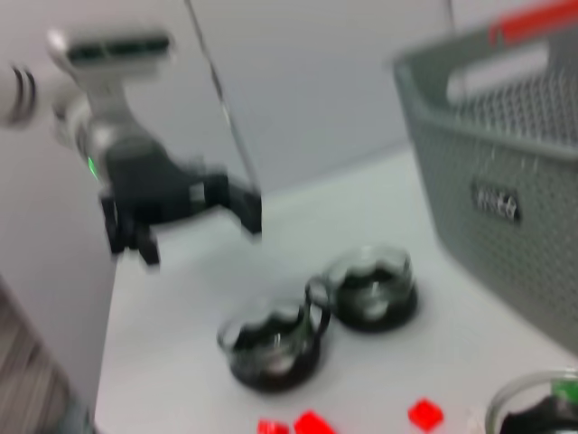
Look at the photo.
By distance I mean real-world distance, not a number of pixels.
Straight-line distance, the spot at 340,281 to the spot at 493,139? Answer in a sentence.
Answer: The vector from the spot at 340,281 to the spot at 493,139 has a length of 20.8cm.
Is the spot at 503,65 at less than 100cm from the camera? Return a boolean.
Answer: true
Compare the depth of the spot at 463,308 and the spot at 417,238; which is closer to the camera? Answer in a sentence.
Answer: Comparing how far the spot at 463,308 and the spot at 417,238 are from the camera, the nearer is the spot at 463,308.
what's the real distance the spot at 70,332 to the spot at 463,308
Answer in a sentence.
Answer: The actual distance between the spot at 70,332 and the spot at 463,308 is close to 65.7cm.
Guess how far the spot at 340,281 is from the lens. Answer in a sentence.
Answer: The image puts the spot at 340,281 at a depth of 50.2cm.
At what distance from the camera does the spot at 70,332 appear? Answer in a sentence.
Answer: The depth of the spot at 70,332 is 87.3cm.
